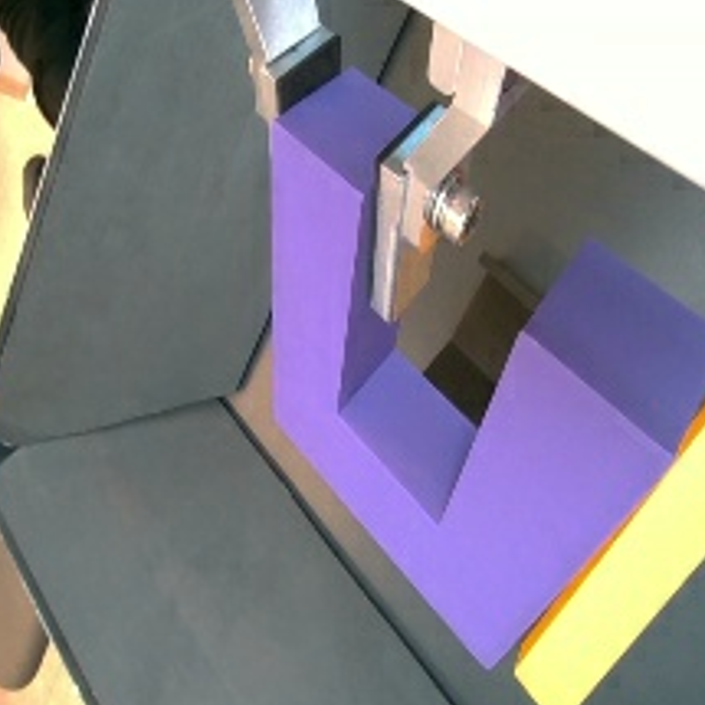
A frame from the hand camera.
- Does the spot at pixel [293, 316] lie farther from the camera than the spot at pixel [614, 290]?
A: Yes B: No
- A
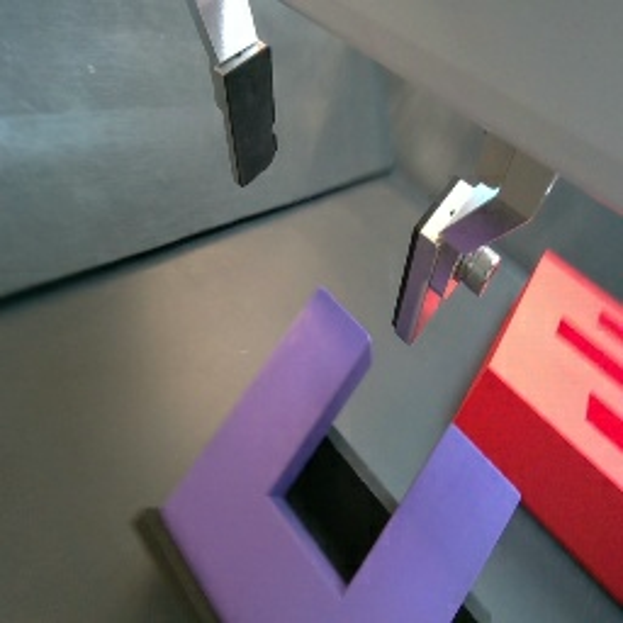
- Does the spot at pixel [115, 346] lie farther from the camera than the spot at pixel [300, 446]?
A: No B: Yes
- B
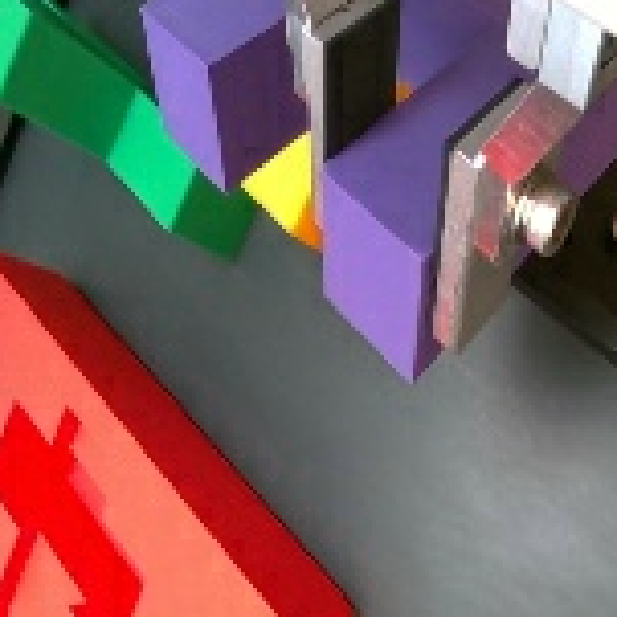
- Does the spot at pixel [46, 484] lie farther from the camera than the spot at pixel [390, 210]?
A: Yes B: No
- A
